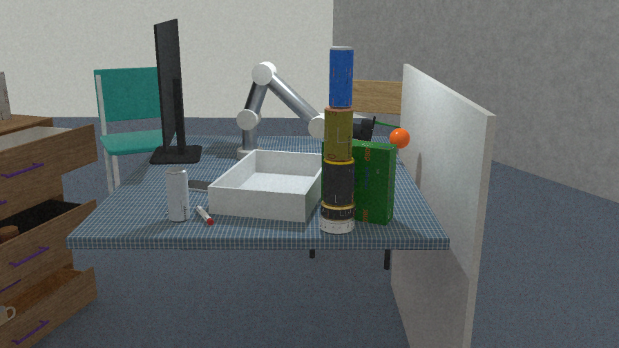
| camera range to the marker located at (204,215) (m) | 1.4 |
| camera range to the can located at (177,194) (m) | 1.3 |
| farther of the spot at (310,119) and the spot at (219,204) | spot at (310,119) |
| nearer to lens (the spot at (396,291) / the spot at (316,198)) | spot at (316,198) |
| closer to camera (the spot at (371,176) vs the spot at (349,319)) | spot at (371,176) |
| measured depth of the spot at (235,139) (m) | 2.2 |
